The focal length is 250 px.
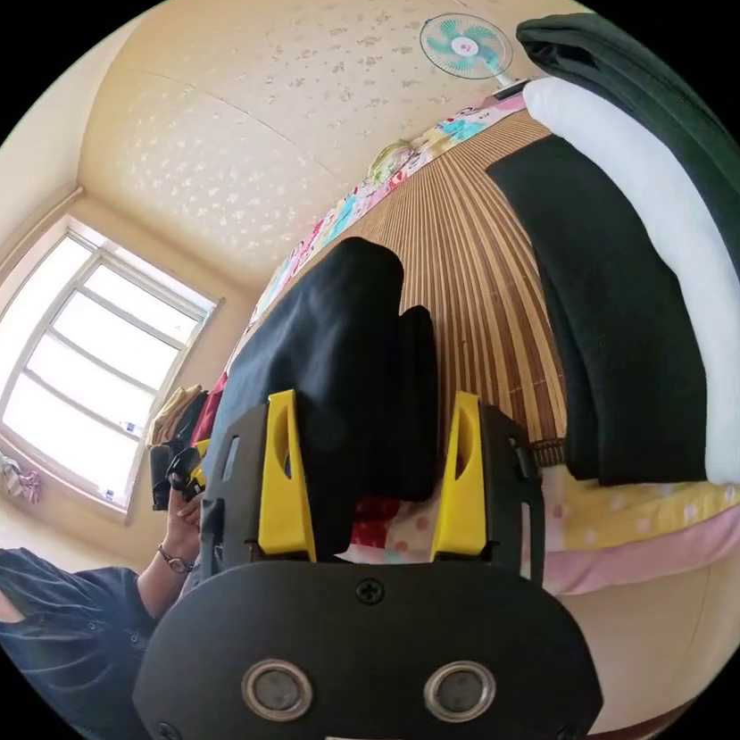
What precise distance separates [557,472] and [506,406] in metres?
0.052

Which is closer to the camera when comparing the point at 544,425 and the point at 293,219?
the point at 544,425

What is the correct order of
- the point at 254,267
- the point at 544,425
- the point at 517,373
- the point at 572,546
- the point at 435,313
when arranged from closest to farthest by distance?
the point at 572,546
the point at 544,425
the point at 517,373
the point at 435,313
the point at 254,267

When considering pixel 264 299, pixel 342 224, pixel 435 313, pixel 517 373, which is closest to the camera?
pixel 517 373

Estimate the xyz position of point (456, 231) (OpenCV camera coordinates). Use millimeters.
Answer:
(114, -187, 299)

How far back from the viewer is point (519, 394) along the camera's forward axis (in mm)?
138

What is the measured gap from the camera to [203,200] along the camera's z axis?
1451mm

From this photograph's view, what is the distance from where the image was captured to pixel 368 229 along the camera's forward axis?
0.630 metres

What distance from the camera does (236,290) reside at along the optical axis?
2.120 metres

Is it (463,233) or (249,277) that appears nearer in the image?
(463,233)

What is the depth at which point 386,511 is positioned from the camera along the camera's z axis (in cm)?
15.9

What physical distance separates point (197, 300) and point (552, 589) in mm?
2631

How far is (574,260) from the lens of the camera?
0.329 feet

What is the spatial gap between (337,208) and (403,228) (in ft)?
4.009

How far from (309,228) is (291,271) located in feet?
2.085

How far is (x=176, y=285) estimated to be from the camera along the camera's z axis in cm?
180.6

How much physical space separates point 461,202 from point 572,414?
1.241ft

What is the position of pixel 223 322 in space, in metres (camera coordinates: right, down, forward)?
(-1.277, -0.441, 1.967)

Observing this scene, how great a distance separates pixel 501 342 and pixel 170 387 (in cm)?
212.0

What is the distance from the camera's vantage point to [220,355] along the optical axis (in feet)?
6.098

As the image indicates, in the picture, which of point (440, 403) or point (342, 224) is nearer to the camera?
point (440, 403)

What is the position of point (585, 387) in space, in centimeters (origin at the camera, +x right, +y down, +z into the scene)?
(8.9, 0.5, 8.1)

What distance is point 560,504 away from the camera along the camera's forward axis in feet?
0.297
